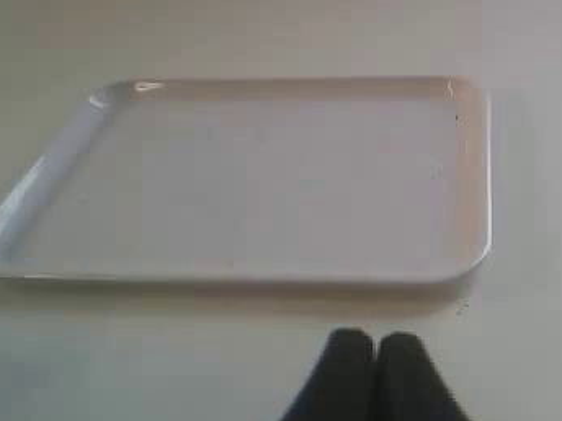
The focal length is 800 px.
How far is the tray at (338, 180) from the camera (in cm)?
45.9
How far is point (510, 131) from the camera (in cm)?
47.9
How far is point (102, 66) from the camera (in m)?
0.60
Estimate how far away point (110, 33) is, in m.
0.65
